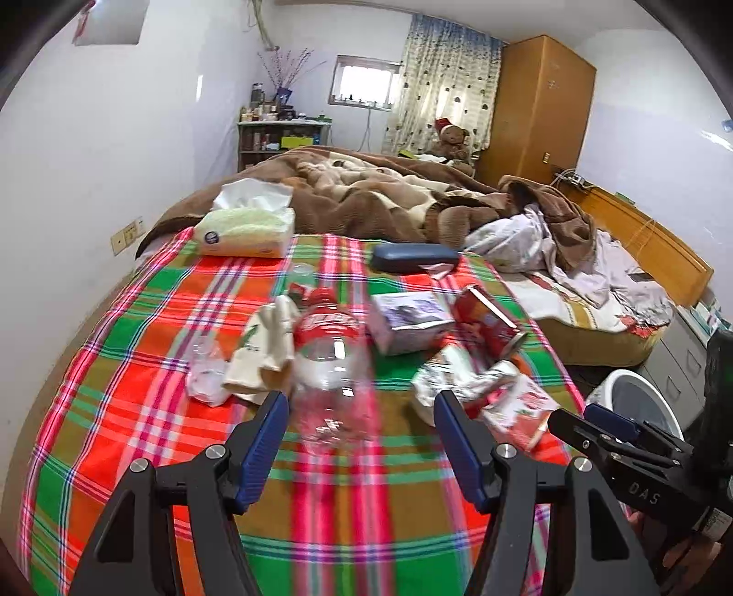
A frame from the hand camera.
[request] Is the camera more than 33 inches away from pixel (455,130)? True or false?
[reply] true
[request] Straight-line distance, pixel (168,126) to pixel (455,130)? Roughly is fine.
[reply] approximately 88 inches
[request] Which one is less deep in the scene, pixel (177,190) or pixel (293,367)?
[reply] pixel (293,367)
[request] Compare pixel (554,523) with pixel (168,126): which one is closer to the camera?
[reply] pixel (554,523)
[request] Is it pixel (372,212) or pixel (260,167) that's closer to the camera?
[reply] pixel (372,212)
